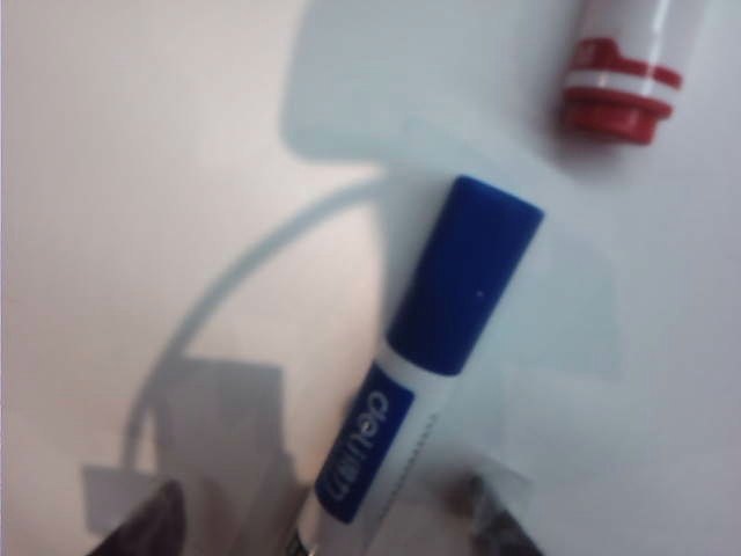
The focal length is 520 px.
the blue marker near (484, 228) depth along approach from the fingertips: 0.4 inches
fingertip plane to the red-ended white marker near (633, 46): 0.7 inches
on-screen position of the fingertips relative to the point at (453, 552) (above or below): above
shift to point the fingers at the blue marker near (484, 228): 1.0 inches to the right, 1.8 inches up
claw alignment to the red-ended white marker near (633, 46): 1.7 inches to the right, 2.8 inches up
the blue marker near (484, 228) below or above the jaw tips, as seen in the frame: above
